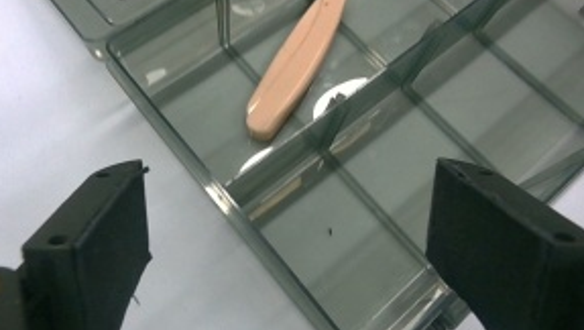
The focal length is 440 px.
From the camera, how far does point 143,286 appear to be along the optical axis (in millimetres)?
154

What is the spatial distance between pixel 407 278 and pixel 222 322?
69 mm

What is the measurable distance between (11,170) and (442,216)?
0.510 ft

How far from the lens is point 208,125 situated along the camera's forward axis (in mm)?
177

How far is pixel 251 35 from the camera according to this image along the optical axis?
19.5 centimetres

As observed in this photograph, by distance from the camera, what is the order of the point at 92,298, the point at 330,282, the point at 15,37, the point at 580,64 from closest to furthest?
the point at 92,298 < the point at 330,282 < the point at 15,37 < the point at 580,64

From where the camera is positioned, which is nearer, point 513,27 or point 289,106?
point 289,106

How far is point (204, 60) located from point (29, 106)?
0.075 metres

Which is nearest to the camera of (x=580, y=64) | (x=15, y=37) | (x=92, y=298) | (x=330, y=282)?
(x=92, y=298)

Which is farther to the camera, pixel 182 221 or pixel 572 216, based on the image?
pixel 572 216

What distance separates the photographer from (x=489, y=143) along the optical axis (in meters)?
0.191

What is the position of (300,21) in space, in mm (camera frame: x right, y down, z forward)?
(3, -62, 192)

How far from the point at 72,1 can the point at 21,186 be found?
3.11 inches

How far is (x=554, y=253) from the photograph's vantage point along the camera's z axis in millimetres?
67

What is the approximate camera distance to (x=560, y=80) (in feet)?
0.677

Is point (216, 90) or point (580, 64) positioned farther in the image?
point (580, 64)

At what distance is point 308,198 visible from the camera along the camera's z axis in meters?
0.172

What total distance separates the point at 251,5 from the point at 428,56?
0.262 feet

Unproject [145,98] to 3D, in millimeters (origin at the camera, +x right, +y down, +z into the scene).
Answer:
(-46, -21, 135)

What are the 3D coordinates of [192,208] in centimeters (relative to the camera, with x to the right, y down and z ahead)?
(-3.8, 1.7, 16.6)

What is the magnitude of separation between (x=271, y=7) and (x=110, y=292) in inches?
6.18

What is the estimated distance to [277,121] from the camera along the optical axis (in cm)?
17.3

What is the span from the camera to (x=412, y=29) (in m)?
0.208
